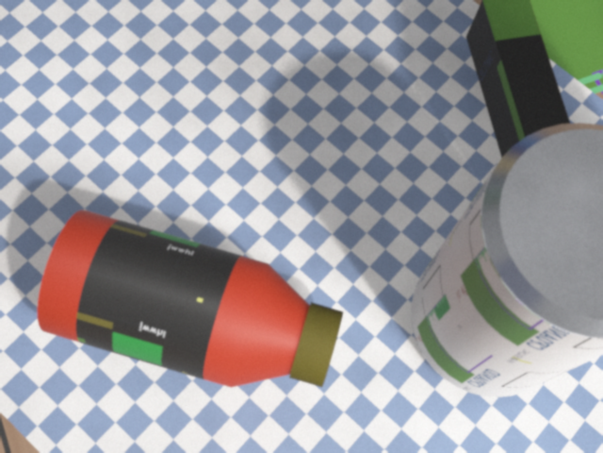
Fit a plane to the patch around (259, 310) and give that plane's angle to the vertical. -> 61°.
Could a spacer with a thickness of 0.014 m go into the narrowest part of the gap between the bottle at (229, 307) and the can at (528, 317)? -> Yes.
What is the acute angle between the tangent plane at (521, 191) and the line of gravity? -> 90°.
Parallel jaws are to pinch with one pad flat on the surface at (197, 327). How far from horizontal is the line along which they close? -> 63°.
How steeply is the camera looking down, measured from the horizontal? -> 70°.
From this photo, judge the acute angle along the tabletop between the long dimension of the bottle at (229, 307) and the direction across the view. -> 16°.
